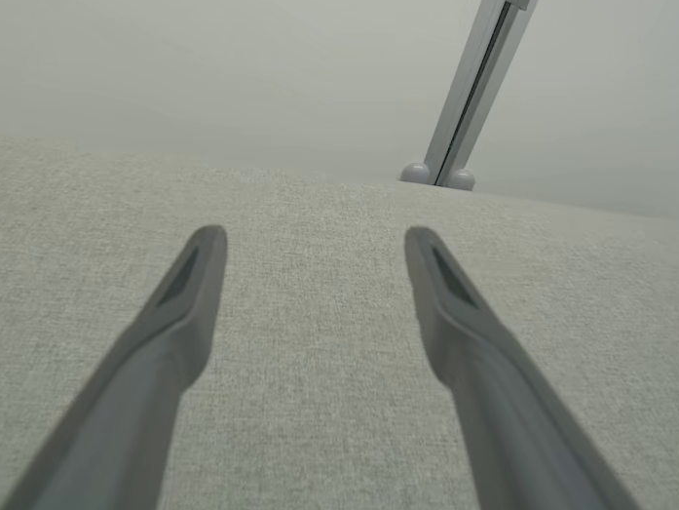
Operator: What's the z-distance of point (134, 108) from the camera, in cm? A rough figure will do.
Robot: 59 centimetres
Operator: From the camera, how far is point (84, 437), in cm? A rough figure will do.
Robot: 6 centimetres
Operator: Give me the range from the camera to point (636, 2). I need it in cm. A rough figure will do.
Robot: 54 centimetres
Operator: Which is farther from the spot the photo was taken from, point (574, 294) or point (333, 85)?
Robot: point (333, 85)
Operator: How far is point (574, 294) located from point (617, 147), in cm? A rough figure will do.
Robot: 51 centimetres
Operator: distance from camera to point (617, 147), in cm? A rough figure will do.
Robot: 68 centimetres
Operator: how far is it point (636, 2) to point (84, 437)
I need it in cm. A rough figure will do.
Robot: 70 centimetres
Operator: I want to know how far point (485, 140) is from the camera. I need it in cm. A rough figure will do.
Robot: 66 centimetres
